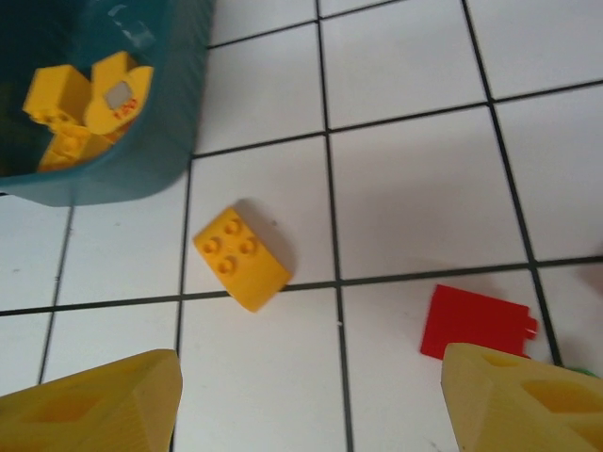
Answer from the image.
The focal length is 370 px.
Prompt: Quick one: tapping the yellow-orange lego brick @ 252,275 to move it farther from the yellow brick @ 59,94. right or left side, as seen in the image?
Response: left

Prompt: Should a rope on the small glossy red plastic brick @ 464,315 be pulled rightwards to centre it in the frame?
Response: no

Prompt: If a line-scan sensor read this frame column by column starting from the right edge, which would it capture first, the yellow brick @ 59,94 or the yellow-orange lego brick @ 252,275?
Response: the yellow-orange lego brick

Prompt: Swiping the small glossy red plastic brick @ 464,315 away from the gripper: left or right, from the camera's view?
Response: right

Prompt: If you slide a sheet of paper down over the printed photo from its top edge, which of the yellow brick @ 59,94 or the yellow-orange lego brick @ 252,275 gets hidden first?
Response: the yellow brick

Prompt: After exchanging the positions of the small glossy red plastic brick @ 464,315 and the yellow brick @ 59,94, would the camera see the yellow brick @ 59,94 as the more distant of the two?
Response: no

